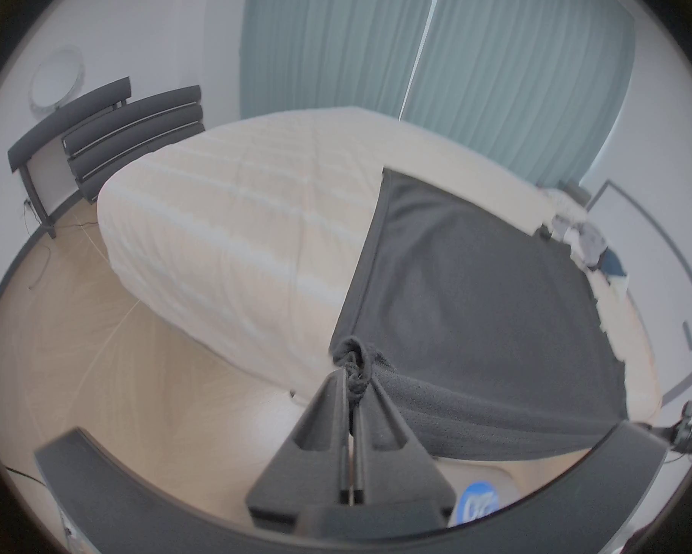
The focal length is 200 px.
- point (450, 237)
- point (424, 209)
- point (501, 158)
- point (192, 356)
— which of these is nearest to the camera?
point (450, 237)

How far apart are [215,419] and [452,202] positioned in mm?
729

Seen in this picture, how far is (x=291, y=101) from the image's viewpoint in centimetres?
146.1

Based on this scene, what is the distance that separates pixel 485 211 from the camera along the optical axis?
0.304 m

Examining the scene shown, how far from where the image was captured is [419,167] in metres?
0.413

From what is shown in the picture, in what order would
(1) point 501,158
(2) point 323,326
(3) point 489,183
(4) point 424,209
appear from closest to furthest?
1. (2) point 323,326
2. (4) point 424,209
3. (3) point 489,183
4. (1) point 501,158

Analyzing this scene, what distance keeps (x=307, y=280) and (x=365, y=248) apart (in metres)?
0.072

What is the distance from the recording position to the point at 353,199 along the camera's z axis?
257 mm

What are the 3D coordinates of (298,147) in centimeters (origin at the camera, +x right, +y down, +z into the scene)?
(-9.8, -26.4, 35.0)

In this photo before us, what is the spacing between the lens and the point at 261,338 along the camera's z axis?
19.3cm

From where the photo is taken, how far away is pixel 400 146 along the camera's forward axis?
50.3 cm

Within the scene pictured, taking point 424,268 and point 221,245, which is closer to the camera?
point 221,245

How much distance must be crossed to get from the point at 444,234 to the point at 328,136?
394mm

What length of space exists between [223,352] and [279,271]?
0.214 metres

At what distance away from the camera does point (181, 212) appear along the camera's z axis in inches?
7.18

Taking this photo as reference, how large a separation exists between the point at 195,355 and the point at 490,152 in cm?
213.2

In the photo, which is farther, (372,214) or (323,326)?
(372,214)

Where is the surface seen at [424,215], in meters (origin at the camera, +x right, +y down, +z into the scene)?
(0.114, -0.090, 0.267)

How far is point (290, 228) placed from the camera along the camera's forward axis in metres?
0.198

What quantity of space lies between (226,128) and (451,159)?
70.7cm

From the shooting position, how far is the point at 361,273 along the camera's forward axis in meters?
0.182

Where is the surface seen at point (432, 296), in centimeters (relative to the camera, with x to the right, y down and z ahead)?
(7.6, 1.7, 16.5)
